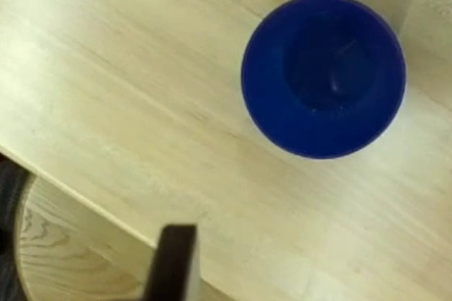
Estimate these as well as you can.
Prompt: How far from the camera would you say the blue cup is?
A) 39.4 cm
B) 78.7 cm
Response: A

Prompt: Tell me the width of the blue cup in the real world.
A) 4.3 cm
B) 8.1 cm
Response: B

